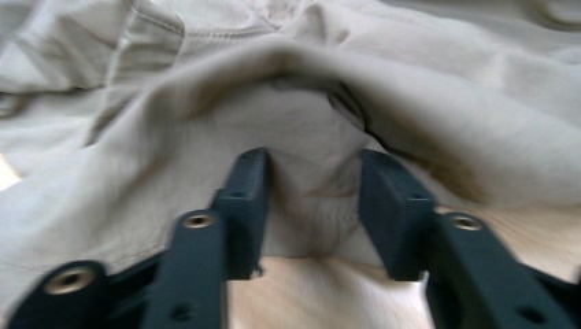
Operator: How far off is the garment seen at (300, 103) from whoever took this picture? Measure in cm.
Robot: 11.4 centimetres
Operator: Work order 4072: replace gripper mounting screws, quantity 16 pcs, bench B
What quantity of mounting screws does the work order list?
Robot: 16 pcs
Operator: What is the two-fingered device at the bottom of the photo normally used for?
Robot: It is used to grasp and hold objects.
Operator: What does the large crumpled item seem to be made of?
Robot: Woven fabric, possibly cotton
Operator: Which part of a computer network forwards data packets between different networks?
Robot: A router
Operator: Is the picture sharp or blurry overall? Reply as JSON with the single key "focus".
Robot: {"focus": "blurry"}
